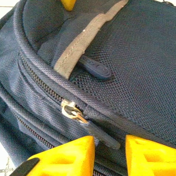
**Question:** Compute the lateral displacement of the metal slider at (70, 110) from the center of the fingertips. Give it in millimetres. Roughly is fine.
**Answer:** 23 mm left

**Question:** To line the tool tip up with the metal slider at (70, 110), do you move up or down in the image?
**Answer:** up

